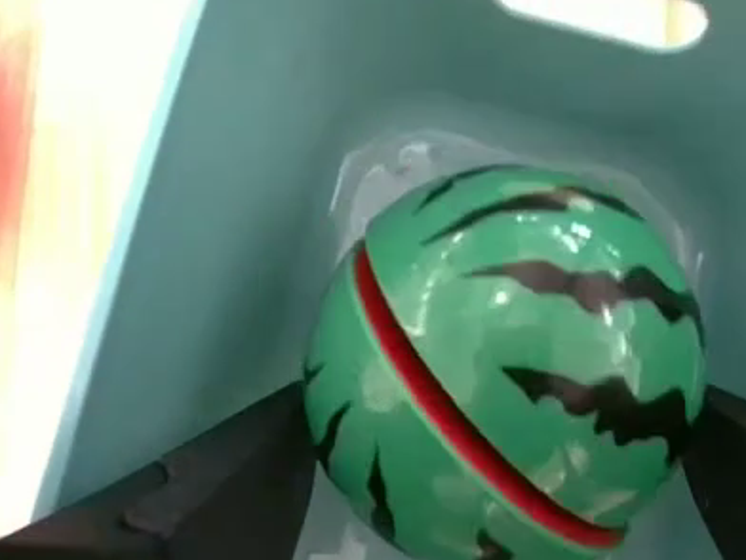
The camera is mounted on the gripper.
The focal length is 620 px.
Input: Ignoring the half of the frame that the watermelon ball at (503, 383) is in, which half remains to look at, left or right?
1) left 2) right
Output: 1
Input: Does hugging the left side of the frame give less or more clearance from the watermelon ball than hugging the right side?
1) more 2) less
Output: 1
